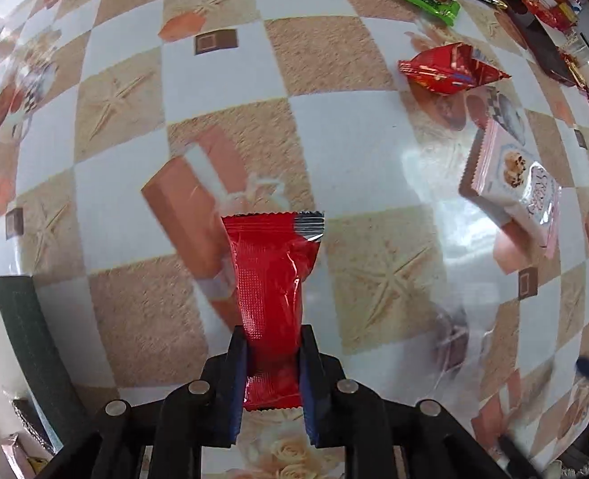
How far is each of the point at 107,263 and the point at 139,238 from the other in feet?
0.075

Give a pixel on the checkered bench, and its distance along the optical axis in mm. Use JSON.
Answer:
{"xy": [322, 58], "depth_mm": 128}

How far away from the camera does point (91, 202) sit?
116 millimetres

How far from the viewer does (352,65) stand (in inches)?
5.07

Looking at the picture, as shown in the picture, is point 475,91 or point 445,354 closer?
point 445,354

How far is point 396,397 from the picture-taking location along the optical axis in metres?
0.122

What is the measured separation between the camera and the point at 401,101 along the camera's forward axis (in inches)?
5.12

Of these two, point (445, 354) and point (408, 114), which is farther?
point (408, 114)

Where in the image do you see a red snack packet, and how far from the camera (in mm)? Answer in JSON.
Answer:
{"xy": [273, 283], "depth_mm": 92}

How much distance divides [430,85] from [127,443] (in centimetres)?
19.8

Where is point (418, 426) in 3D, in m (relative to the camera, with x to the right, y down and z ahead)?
(0.034, 0.047, 0.054)

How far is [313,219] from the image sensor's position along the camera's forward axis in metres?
0.097

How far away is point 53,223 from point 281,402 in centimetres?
15.4

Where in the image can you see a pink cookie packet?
(510, 183)

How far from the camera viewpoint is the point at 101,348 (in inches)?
4.43

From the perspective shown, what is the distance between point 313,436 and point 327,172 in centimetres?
10.6

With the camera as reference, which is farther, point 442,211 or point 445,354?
point 442,211

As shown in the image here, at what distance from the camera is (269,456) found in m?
0.116

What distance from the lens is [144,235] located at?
11.8 centimetres

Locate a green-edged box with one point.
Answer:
(26, 318)

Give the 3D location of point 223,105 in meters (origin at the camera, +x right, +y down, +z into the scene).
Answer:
(-0.034, -0.067, 0.123)
